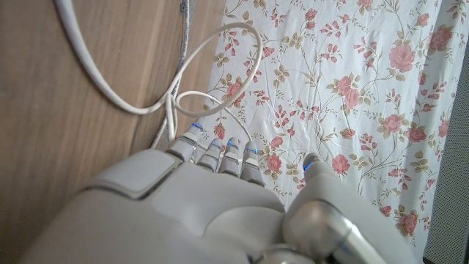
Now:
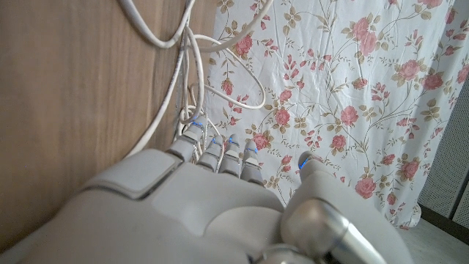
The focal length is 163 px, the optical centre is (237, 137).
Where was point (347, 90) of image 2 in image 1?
[336, 139]
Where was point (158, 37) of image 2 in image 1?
[142, 103]
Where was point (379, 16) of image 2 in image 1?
[359, 76]
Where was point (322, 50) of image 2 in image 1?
[310, 102]
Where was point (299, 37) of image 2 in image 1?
[288, 90]
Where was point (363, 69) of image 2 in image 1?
[350, 120]
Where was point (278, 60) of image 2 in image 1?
[269, 109]
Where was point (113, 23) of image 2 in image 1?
[84, 107]
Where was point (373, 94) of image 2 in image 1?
[361, 144]
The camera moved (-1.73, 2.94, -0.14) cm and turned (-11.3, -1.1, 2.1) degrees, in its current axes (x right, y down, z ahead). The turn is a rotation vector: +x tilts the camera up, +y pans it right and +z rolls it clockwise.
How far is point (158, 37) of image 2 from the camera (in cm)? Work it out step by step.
Match in image 1: (142, 103)
Lens distortion: small, but non-square pixels can throw off triangulation
Estimated depth: about 15.2 cm
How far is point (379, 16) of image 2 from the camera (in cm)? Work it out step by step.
Match in image 1: (359, 76)
Lens distortion: small, but non-square pixels can throw off triangulation
Estimated depth: about 48.5 cm
